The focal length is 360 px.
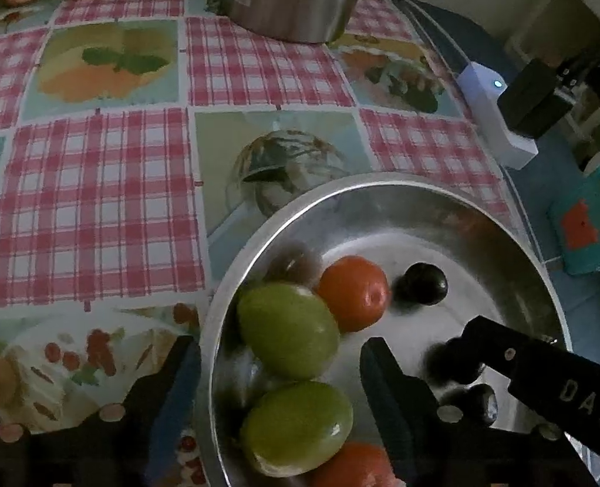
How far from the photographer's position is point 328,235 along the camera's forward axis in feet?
0.619

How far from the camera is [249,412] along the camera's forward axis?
13.6 cm

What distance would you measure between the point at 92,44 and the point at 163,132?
0.389 ft

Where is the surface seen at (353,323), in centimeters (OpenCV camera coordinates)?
(2.5, 3.7, 16.3)

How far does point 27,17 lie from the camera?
0.215 meters

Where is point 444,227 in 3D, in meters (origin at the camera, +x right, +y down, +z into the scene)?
(0.090, -0.010, 0.212)

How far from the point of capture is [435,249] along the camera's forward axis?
216mm

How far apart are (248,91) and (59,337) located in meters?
0.194

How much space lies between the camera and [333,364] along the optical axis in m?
0.174

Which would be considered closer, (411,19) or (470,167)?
(470,167)

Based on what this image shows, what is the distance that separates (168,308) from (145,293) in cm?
1.4

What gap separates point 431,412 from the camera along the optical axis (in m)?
0.075

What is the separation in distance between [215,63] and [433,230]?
19.2cm

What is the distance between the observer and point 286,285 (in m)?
0.145

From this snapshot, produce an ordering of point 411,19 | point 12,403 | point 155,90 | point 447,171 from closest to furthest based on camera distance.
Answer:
point 12,403
point 155,90
point 447,171
point 411,19

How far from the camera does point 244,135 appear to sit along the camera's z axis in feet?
0.714

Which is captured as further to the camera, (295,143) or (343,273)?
(295,143)

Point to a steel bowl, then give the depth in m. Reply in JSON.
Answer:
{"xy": [388, 188], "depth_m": 0.191}
